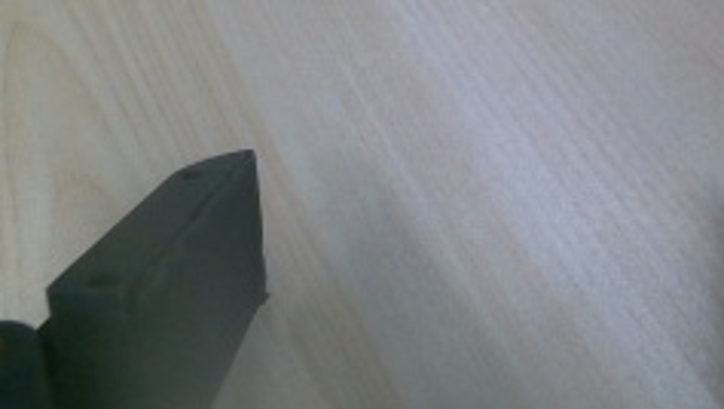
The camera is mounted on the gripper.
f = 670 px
Measured from the camera, pixel (x=163, y=392) is 0.072 m away.
Between pixel (x=597, y=352) and pixel (x=505, y=32), the lens is nearest to pixel (x=597, y=352).
Measured from the camera, pixel (x=716, y=86) is 0.110 m away.
